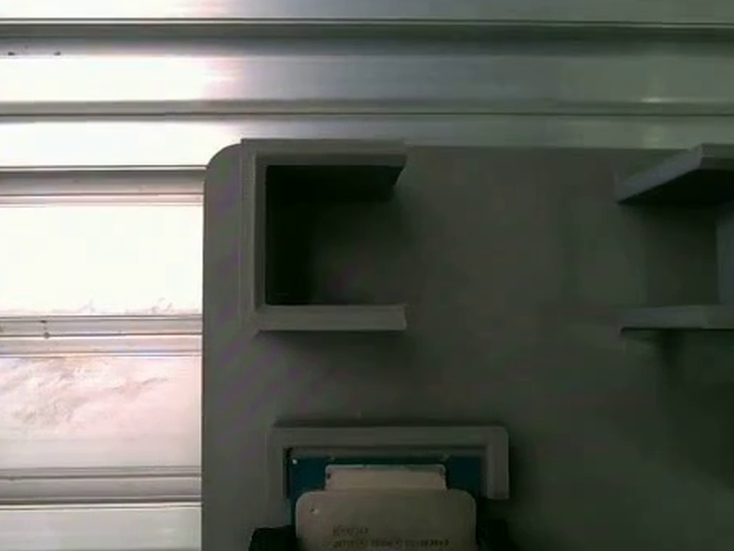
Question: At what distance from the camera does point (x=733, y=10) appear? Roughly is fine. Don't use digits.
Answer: seven inches

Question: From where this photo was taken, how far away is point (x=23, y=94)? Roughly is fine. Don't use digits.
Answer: seven inches

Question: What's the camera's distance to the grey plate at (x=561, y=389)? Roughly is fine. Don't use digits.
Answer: seven inches

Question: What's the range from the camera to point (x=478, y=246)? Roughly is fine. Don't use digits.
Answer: seven inches

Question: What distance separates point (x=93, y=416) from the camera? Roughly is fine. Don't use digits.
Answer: seven inches

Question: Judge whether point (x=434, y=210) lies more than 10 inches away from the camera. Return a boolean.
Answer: false

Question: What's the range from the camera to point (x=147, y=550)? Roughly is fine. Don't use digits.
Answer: seven inches

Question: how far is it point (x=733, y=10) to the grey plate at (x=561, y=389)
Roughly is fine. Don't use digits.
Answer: five inches

